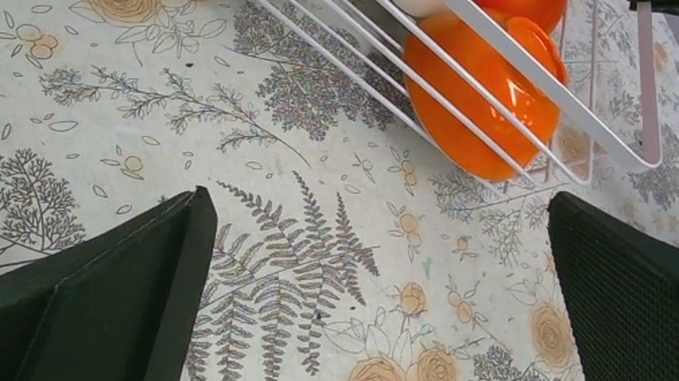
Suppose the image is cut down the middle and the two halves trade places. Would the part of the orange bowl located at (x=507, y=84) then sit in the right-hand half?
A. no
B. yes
A

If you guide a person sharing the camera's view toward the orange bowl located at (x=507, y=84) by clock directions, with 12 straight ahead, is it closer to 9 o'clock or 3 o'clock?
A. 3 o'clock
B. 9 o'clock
A

